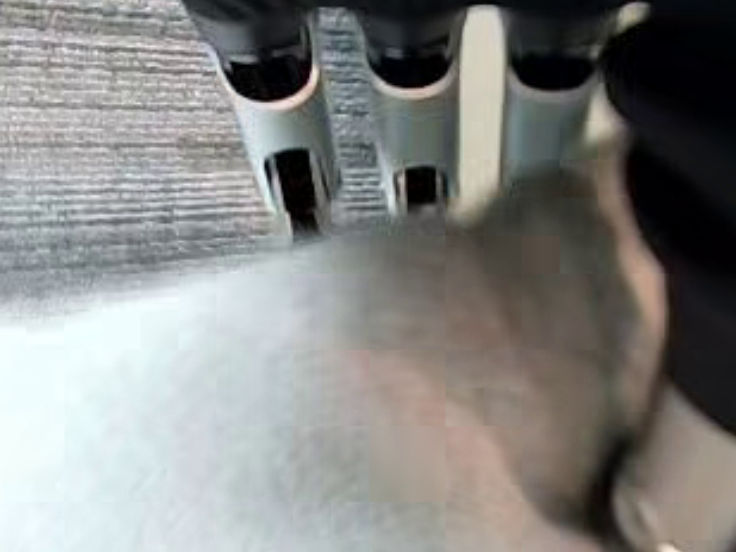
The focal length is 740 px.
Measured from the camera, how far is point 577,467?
8.8 cm

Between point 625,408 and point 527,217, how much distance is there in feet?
0.10

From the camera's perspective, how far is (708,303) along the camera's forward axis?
0.06m

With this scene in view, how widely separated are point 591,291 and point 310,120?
7.0 cm

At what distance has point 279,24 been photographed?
108mm

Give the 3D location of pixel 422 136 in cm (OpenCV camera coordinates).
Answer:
(1.1, -2.7, 15.0)

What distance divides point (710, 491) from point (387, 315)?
0.04m

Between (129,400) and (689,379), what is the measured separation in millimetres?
65

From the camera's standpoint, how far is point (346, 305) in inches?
3.54

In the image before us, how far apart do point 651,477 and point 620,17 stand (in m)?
0.05

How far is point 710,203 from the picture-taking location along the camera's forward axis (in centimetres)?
5.8

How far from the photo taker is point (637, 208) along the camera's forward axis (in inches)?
2.89

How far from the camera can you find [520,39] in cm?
11.3

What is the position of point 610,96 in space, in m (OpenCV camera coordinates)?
(0.024, -0.018, 0.073)

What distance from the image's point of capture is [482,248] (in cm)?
9.3

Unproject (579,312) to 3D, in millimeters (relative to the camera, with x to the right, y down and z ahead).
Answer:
(28, 5, 96)

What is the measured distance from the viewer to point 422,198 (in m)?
0.17
